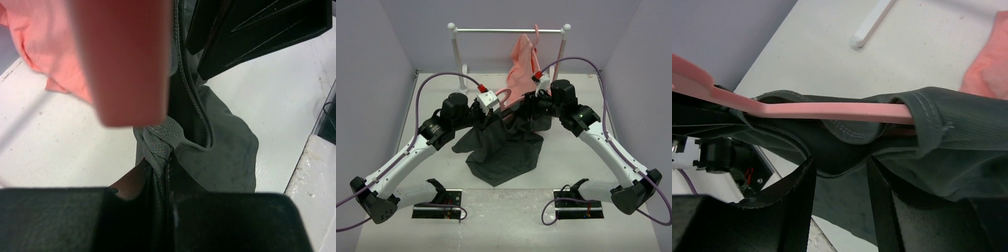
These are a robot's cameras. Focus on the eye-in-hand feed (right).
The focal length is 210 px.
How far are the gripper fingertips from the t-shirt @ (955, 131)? 75 mm
